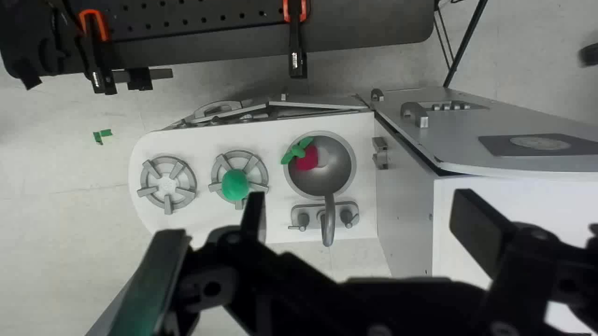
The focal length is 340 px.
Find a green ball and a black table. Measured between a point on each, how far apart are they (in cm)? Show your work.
Green ball: pixel (235, 185), depth ≈ 71.3 cm
Black table: pixel (210, 46), depth ≈ 54.5 cm
Gap in the image plane ≈ 22.9 cm
Depth gap = 71.3 − 54.5 = 16.8 cm
Distance = √(gap in the image plane² + depth gap²) = √(22.9² + 16.8²) = 28.4 cm
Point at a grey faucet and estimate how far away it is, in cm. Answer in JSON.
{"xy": [328, 217], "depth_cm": 62.7}
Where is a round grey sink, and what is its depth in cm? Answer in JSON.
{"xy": [339, 179], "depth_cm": 77.4}
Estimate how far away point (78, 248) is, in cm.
146.6
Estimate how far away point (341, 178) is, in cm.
77.3
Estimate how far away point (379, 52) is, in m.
1.109
